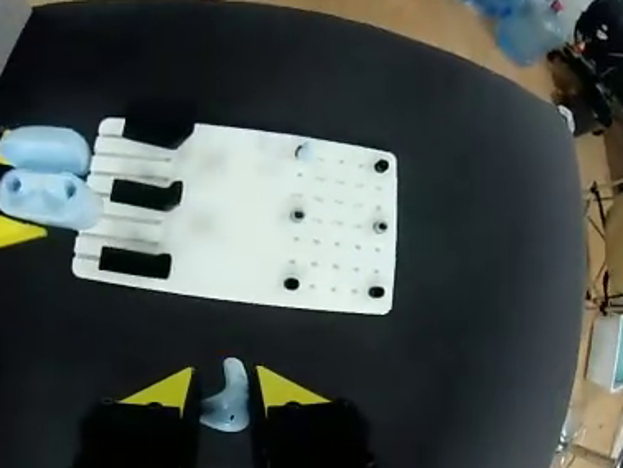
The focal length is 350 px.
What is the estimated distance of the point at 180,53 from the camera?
12.71 inches

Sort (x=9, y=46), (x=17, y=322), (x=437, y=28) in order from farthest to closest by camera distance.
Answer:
(x=437, y=28) → (x=9, y=46) → (x=17, y=322)

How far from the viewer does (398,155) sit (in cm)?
35.5

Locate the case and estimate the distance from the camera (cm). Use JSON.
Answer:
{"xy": [51, 183], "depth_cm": 12.0}

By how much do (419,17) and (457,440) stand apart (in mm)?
1704

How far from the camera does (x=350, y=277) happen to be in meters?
0.315

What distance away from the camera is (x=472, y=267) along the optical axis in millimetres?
356

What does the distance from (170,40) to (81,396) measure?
1.270ft

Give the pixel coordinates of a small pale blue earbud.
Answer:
(226, 407)

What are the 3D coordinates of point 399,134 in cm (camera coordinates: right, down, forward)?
(9.9, -10.7, 36.1)

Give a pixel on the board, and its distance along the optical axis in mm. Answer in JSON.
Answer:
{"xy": [340, 215], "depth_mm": 322}

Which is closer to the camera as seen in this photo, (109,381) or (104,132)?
(109,381)

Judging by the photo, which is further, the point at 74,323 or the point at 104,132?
the point at 104,132

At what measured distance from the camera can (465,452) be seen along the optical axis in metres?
0.324

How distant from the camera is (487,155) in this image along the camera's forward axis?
1.270 ft

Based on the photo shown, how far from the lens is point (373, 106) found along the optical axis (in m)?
0.360

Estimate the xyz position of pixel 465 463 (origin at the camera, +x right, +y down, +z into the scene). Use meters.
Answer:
(0.202, 0.265, 0.323)

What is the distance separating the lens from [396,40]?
1.271 feet

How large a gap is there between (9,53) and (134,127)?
0.256 meters

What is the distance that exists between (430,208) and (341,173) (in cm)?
10.5
